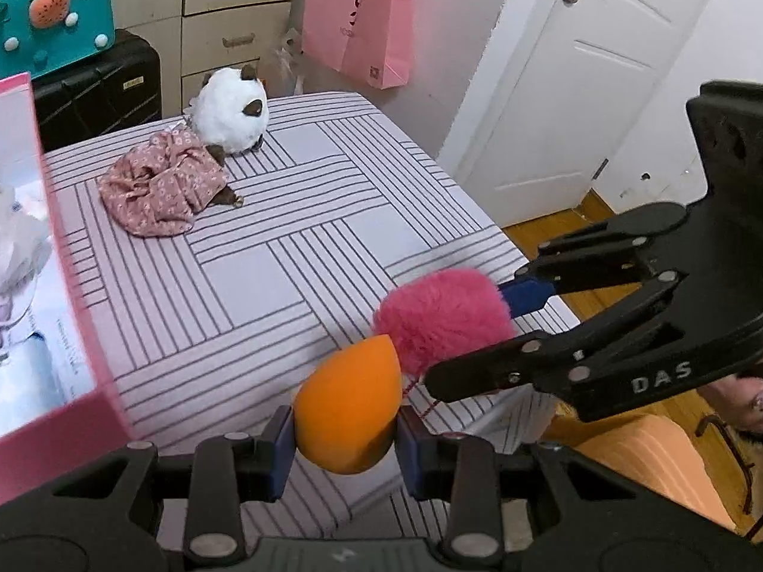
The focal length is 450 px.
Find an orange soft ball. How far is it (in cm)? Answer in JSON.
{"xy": [344, 408], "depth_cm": 14.0}
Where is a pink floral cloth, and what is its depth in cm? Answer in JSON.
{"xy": [156, 188], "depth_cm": 30.0}
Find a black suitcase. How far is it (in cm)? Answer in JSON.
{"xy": [109, 91], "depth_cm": 72.7}
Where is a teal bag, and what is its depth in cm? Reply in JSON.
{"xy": [39, 21], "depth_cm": 50.8}
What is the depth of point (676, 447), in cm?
54.2
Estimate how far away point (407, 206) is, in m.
0.402
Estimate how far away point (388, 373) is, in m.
0.149
